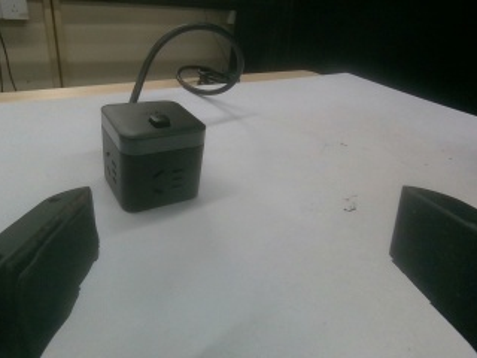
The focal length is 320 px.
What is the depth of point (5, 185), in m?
0.235
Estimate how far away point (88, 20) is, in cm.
133.7
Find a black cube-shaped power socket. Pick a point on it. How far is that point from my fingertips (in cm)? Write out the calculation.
Where the fingertips would meet: at (239, 200), depth ~ 11.4 cm
Black cube-shaped power socket: at (152, 133), depth ~ 20.2 cm
Forward = object depth - fingertip depth = 20.2 - 11.4 = 8.8 cm
Right of the fingertips ~ -4.6 cm
Down from the fingertips ~ -3.6 cm
Total distance = sqrt(forward**2 + right**2 + down**2) = sqrt(8.8**2 + (-4.6)**2 + (-3.6)**2) = 10.6 cm
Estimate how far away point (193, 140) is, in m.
0.216
